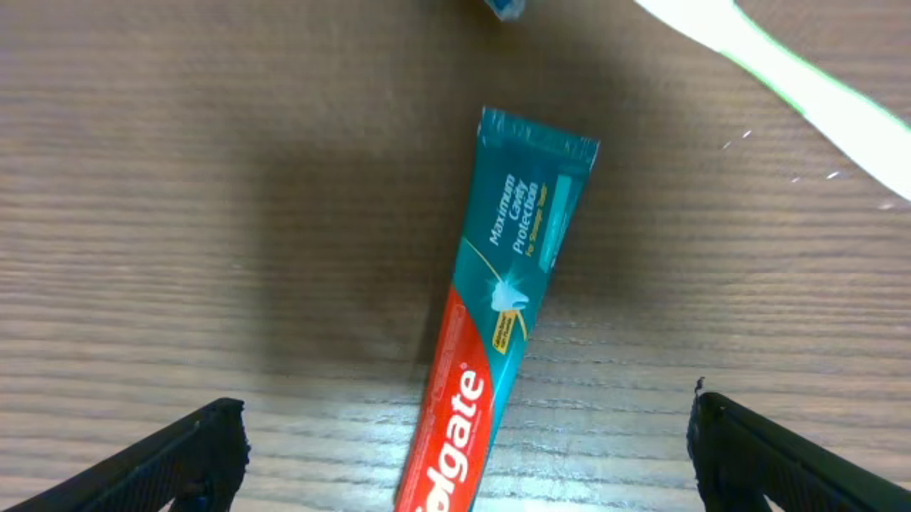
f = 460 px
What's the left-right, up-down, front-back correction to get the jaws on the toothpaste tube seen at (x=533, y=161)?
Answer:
21 mm right, 39 mm up and 60 mm forward, gripper frame.
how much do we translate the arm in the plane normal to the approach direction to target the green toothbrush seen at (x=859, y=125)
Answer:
Shift 114 mm right and 48 mm up.
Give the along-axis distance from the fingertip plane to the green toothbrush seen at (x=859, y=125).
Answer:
63 mm forward.
